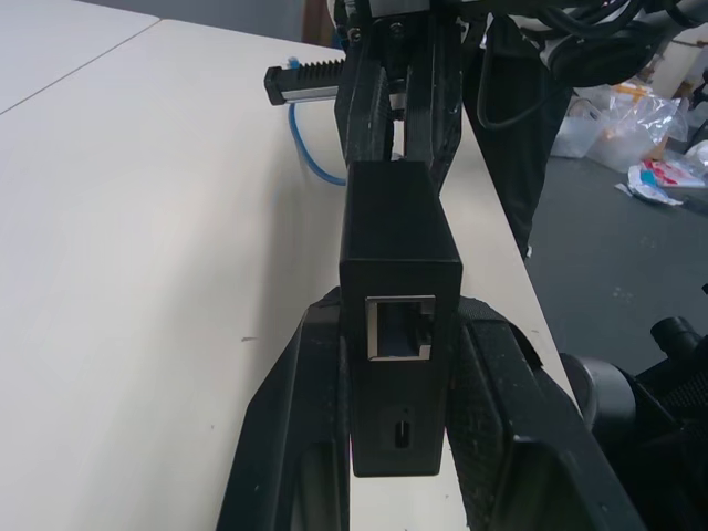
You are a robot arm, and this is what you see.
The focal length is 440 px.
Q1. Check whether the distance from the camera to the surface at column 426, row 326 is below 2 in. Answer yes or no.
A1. No

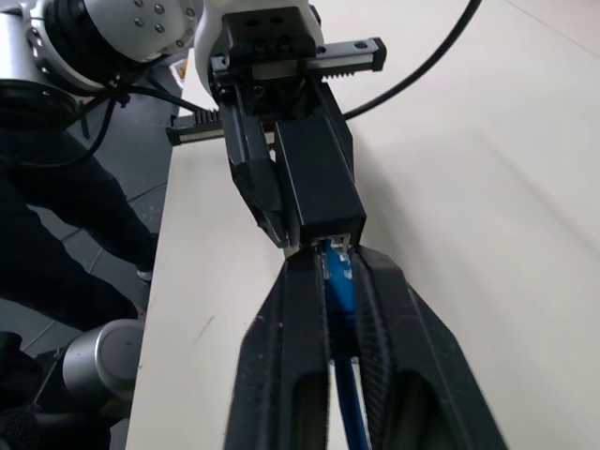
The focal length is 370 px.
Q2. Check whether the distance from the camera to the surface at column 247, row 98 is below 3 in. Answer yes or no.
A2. No

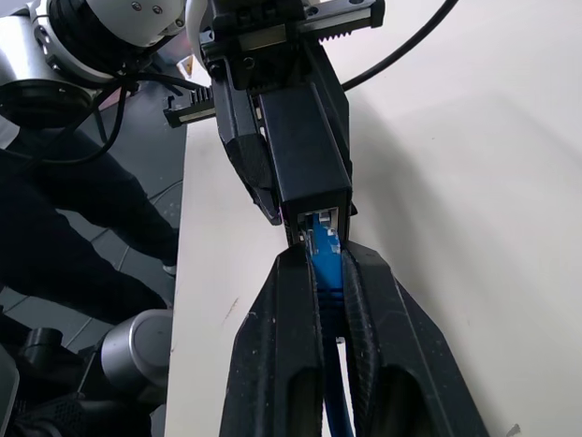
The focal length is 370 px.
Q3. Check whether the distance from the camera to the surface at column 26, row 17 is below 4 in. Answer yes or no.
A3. No

